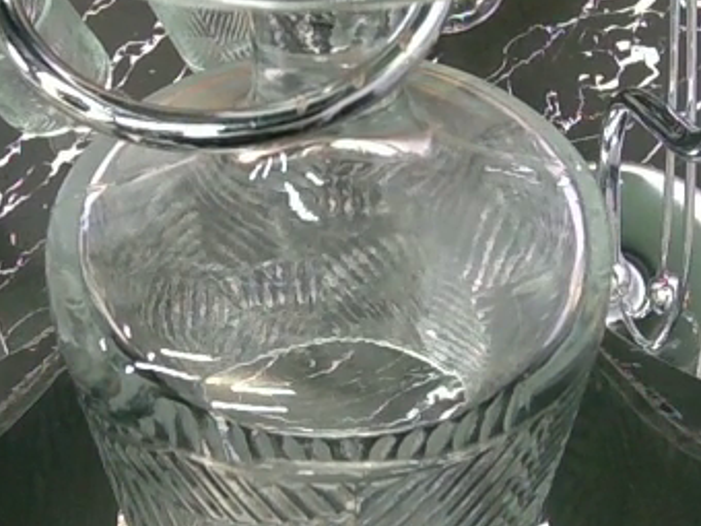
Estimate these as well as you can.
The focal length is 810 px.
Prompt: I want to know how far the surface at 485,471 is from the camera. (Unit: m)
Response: 0.098m

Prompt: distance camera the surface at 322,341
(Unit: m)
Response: 0.093m

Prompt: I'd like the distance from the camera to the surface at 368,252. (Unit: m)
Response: 0.097m

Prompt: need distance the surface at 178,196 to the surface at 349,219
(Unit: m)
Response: 0.022m

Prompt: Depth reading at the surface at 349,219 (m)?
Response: 0.098m

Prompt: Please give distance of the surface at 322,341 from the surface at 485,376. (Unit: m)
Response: 0.019m

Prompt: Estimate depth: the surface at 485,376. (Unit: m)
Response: 0.093m

